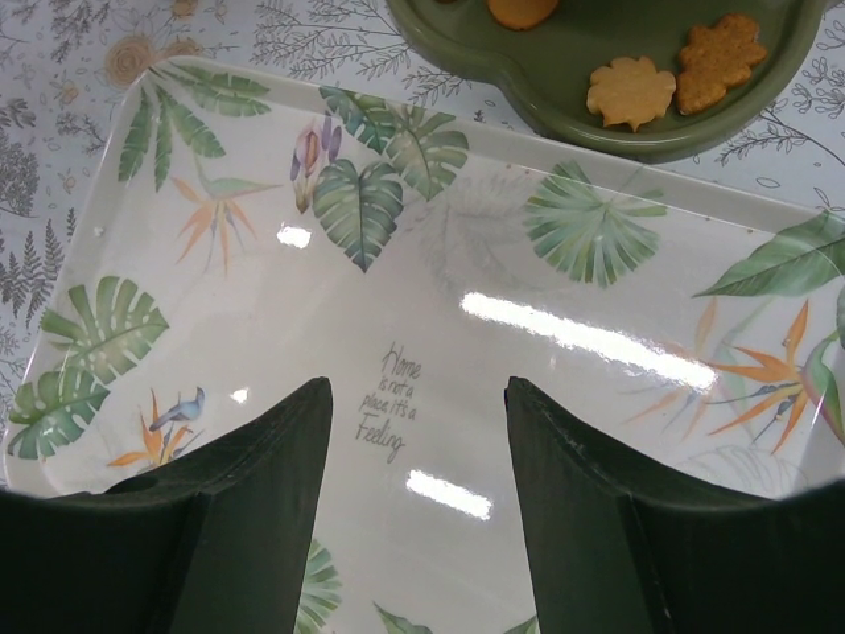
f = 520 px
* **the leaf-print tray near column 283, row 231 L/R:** left
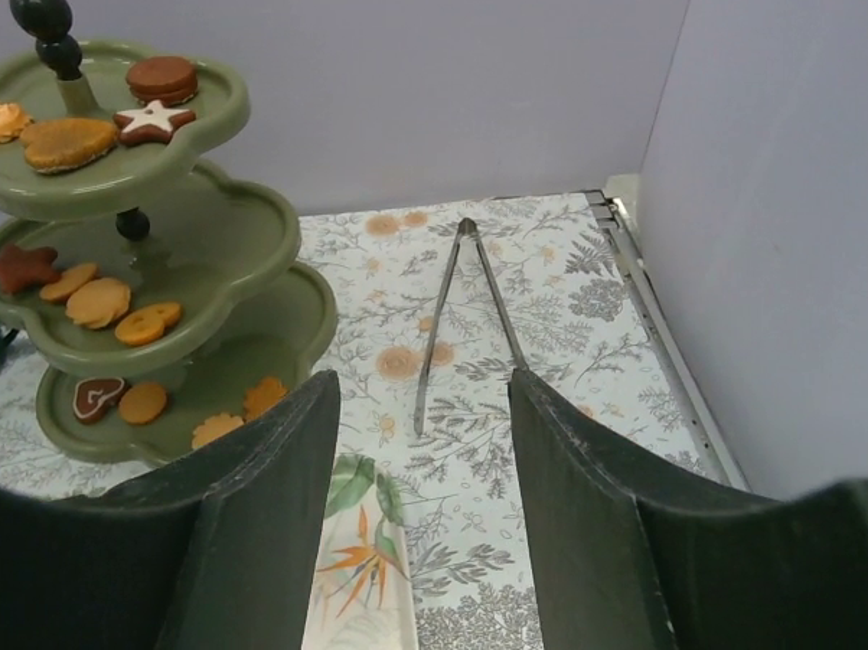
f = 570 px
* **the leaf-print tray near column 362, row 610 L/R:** left
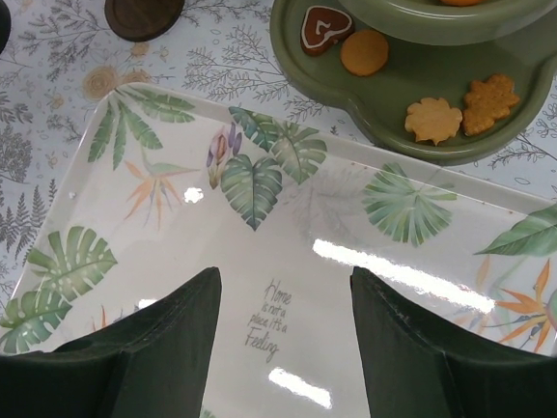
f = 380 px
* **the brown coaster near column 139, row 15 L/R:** left
